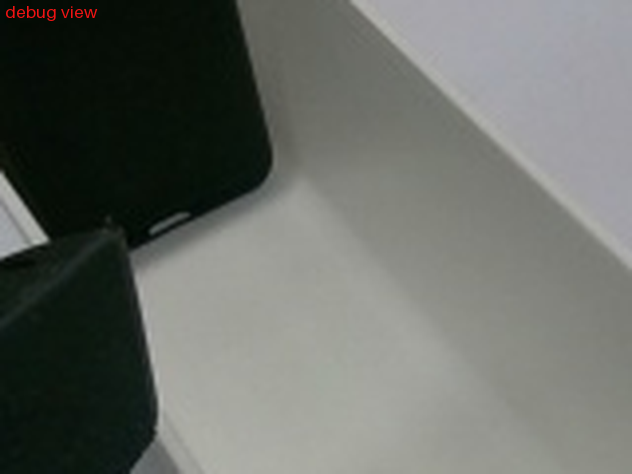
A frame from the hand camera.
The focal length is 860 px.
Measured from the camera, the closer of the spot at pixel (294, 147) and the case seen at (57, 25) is the case seen at (57, 25).
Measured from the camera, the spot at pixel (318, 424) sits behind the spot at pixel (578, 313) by 6.2cm.
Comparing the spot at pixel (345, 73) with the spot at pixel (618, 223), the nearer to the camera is the spot at pixel (345, 73).
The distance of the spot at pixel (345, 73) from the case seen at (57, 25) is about 7.4cm.
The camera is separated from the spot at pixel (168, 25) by 26.3cm.
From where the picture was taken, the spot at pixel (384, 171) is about 24.9cm away.
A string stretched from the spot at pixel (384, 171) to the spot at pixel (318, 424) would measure 7.5cm.
